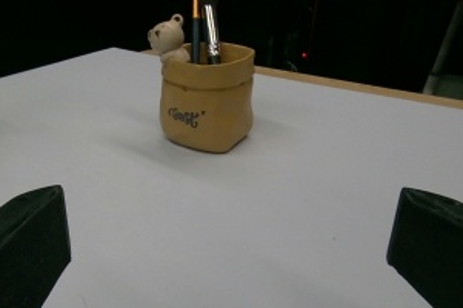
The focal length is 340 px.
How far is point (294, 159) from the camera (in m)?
0.280
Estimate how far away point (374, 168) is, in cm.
26.2
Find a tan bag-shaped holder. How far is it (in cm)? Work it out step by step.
Pixel: (206, 110)
Edge pixels: (162, 95), (250, 99)
Size in the image = sqrt((250 - 162)^2 + (99 - 95)^2) = 88 px
Actual size ≈ 7.4 cm
Distance from the camera = focal length * actual size / size in the image = 340 * 7.4 / 88 = 28.6 cm
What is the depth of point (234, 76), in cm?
25.7
